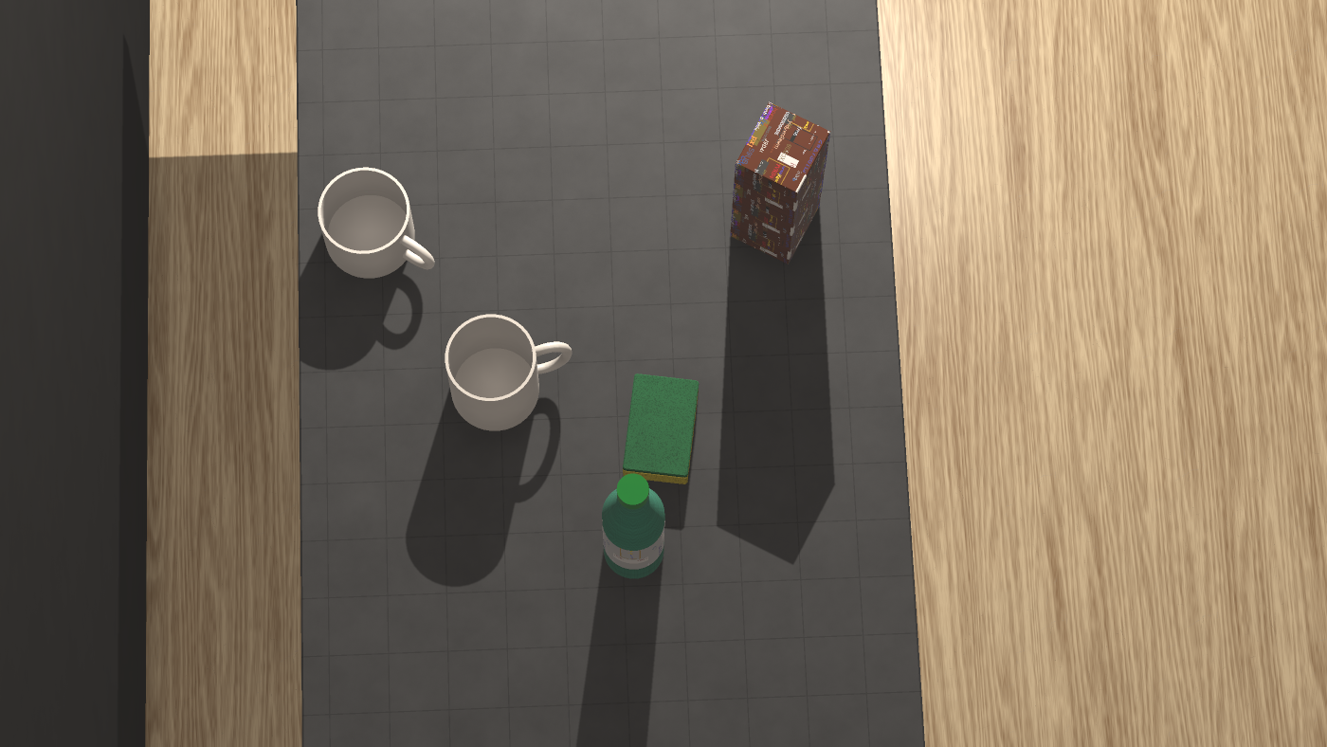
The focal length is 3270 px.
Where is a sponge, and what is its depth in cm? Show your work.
Pixel: (661, 428)
Opposite edges: (654, 479), (666, 377)
Apparent size = √((666 − 654)² + (479 − 377)²) = 103 px
Actual size ≈ 10.6 cm
Depth = focal length × actual size / apparent size = 3270 × 10.6 / 103 = 336.5 cm
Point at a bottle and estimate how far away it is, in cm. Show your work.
Pixel: (633, 528)
Opposite edges: (603, 526), (663, 526)
Apparent size = 663 − 603 = 60 px
Actual size ≈ 5.7 cm
Depth = focal length × actual size / apparent size = 3270 × 5.7 / 60 = 310.6 cm
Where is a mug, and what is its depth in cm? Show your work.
Pixel: (497, 371)
Opposite edges: (461, 416), (523, 329)
Apparent size = √((523 − 461)² + (416 − 329)²) = 107 px
Actual size ≈ 10.6 cm
Depth = focal length × actual size / apparent size = 3270 × 10.6 / 107 = 323.9 cm
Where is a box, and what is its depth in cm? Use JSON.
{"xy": [778, 182], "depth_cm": 313.9}
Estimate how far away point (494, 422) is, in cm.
325.5
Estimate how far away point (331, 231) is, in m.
3.341
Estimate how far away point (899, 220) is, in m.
4.041
